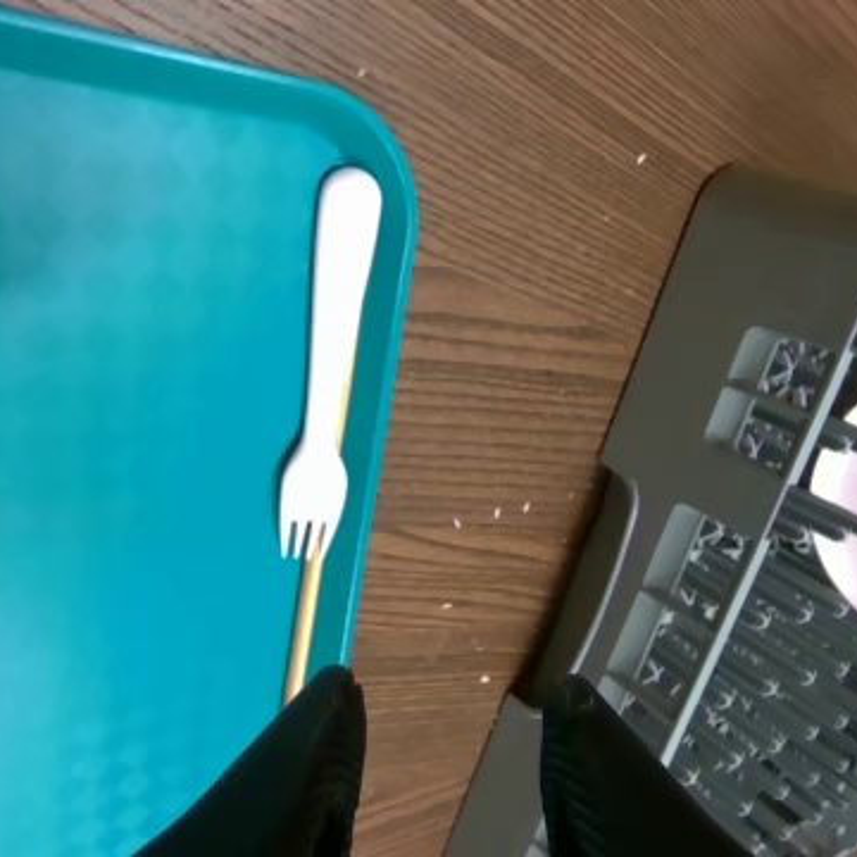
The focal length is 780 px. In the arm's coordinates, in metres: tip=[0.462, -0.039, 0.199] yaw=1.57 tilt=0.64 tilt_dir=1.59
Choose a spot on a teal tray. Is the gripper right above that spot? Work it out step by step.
Teal tray: pixel (5, 189)
Spot straight below the gripper: (72, 312)
Error right in the image ≈ -0.011 m
Error up in the image ≈ 0.038 m
Image right, in the arm's axes = (cos(yaw), sin(yaw)) = (cos(1.57), sin(1.57)) = (0.001, 1.000)
Image up, in the arm's axes = (-sin(yaw), cos(yaw)) = (-1.000, 0.001)
Move = error right × image right + error up × image up = -0.011 × (0.001, 1.000) + 0.038 × (-1.000, 0.001) = (-0.038, -0.011) m
New position = tip + move = (0.462, -0.039) + (-0.038, -0.011) = (0.424, -0.050) m
Distance to move = √((-0.038)² + (-0.011)²) = 0.040 m
Lined up (within 0.02 m)? 0.040 ≥ 0.02, so no
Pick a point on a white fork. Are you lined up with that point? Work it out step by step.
White fork: pixel (313, 501)
Spot straight below the gripper: (72, 312)
Error right in the image ≈ 0.071 m
Error up in the image ≈ -0.087 m
Image right, in the arm's axes = (cos(yaw), sin(yaw)) = (cos(1.57), sin(1.57)) = (0.001, 1.000)
Image up, in the arm's axes = (-sin(yaw), cos(yaw)) = (-1.000, 0.001)
Move = error right × image right + error up × image up = 0.071 × (0.001, 1.000) + (-0.087) × (-1.000, 0.001) = (0.087, 0.071) m
New position = tip + move = (0.462, -0.039) + (0.087, 0.071) = (0.549, 0.032) m
Distance to move = √(0.087² + 0.071²) = 0.112 m
Lined up (within 0.02 m)? 0.112 ≥ 0.02, so no
